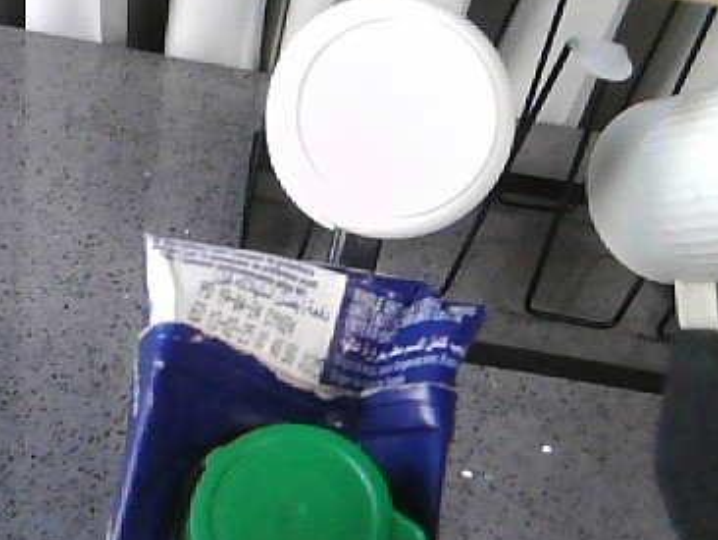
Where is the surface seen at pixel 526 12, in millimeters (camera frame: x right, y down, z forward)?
(96, -147, 543)

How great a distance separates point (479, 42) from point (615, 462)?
19.7 centimetres

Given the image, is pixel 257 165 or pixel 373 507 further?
pixel 257 165

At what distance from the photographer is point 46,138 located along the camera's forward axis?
1.608 ft

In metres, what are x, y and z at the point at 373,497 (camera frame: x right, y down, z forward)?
(0.002, 0.034, 0.151)

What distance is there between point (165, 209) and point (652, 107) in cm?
23.2

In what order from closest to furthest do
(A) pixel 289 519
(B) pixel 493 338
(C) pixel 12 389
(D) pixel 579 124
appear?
(A) pixel 289 519 → (C) pixel 12 389 → (B) pixel 493 338 → (D) pixel 579 124

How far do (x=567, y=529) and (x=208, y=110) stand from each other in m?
0.29

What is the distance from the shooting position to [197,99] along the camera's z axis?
0.54m

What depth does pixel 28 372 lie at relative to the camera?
1.280ft

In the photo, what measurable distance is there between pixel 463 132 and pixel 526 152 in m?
0.26

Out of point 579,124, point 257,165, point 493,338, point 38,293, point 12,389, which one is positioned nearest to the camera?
point 12,389

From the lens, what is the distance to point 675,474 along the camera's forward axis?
3.85 inches

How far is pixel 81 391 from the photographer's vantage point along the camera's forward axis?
1.276ft

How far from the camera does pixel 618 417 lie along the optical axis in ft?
1.44

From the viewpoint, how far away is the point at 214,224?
18.53 inches

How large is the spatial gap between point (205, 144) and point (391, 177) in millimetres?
212

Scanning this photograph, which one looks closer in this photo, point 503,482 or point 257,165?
point 503,482

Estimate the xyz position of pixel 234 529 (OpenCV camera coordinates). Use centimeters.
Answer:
(-1.8, 3.8, 14.7)

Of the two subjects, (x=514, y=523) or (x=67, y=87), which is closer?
(x=514, y=523)

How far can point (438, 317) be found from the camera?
0.579ft

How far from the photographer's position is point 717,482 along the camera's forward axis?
0.298 feet

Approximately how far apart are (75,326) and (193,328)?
266mm
